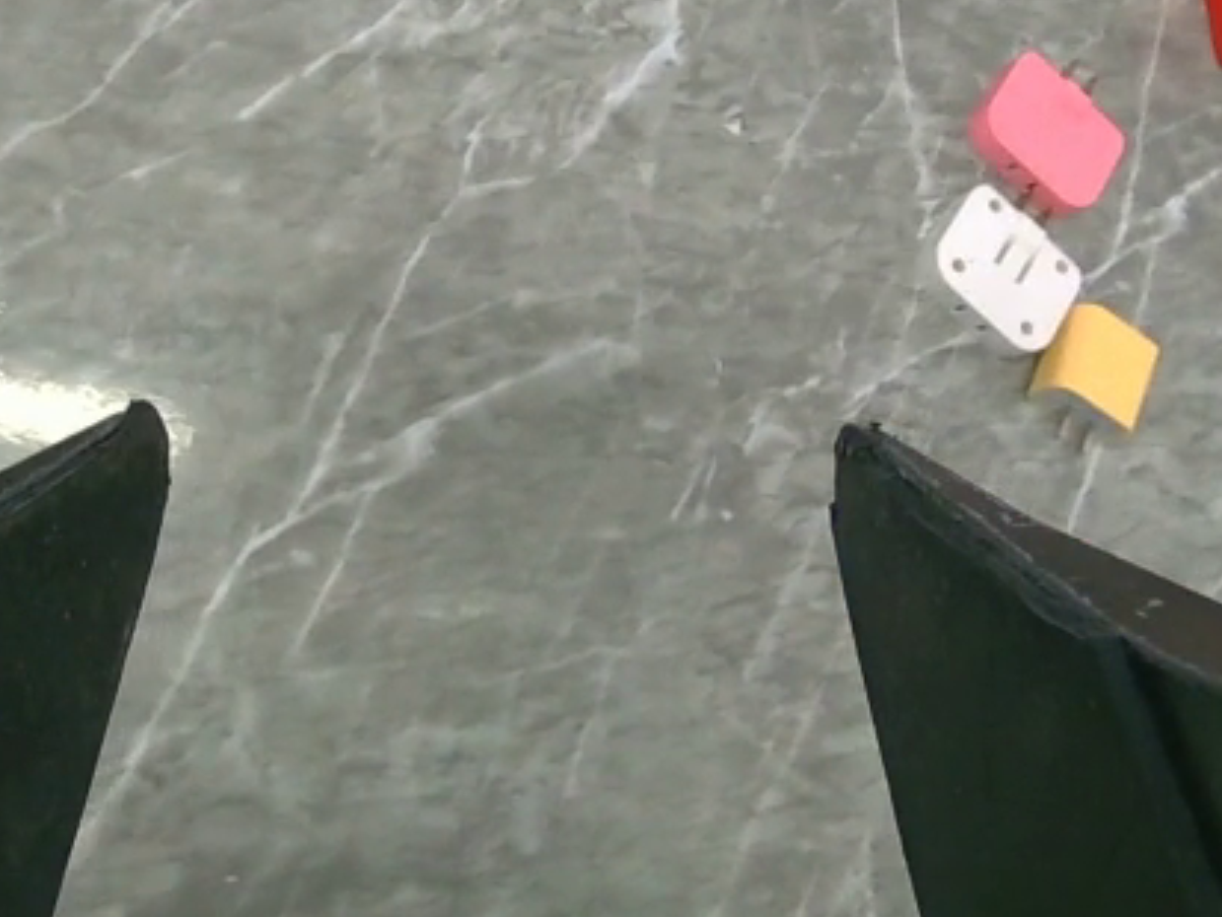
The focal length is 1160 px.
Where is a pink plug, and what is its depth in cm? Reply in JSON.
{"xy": [1042, 137], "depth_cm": 50.8}
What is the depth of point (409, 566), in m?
0.395
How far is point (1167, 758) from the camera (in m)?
0.072
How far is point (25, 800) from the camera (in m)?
0.110
